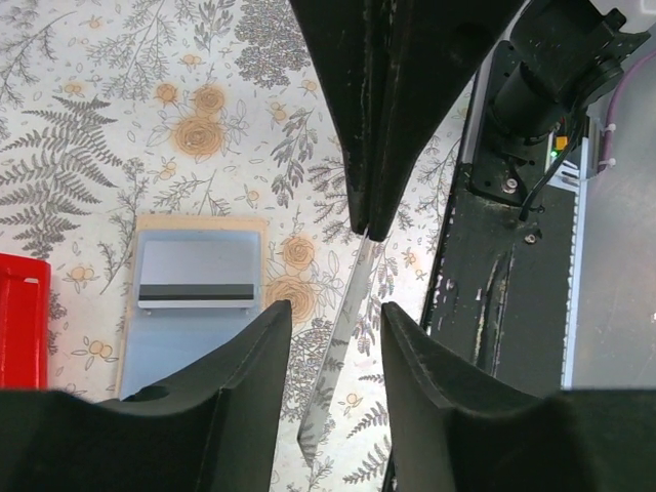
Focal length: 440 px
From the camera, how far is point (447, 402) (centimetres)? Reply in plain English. Estimated at 6.4 centimetres.
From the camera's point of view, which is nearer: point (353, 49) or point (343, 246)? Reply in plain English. It looks like point (353, 49) is nearer.
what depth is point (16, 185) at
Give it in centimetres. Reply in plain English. About 36.7 centimetres from the camera.
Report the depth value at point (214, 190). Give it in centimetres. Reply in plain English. Maybe 38.6 centimetres.
